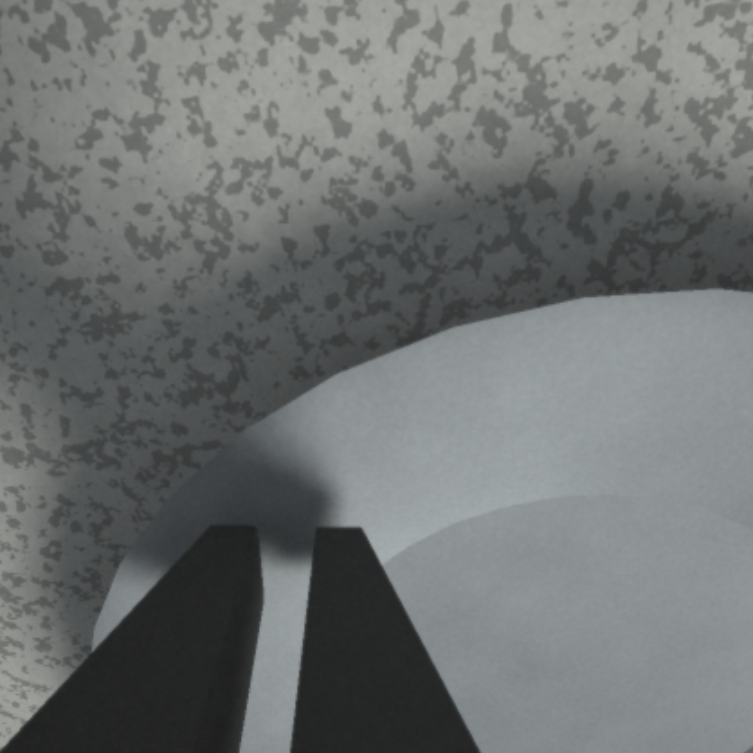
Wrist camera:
<question>Gripper-frame vertical error to point (x=510, y=143) (mm)?</question>
<answer>up 57 mm</answer>
<question>in gripper-cam coordinates, is point (x=553, y=728) an up move or a down move?</question>
<answer>down</answer>
<question>The gripper must shift which way to line up with the plate located at (x=618, y=548), left or right?</question>
<answer>right</answer>
